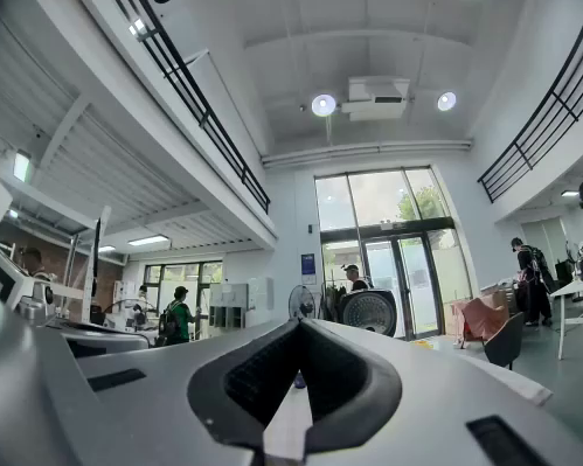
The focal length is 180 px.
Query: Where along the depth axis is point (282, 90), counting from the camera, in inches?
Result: approximately 140.0 in
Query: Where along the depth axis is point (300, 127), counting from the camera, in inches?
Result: approximately 180.8 in
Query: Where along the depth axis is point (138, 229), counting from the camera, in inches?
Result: approximately 124.6 in
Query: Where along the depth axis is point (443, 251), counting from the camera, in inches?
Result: approximately 134.6 in
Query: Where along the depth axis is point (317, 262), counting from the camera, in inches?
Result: approximately 147.1 in
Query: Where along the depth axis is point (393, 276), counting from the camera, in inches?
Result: approximately 139.2 in
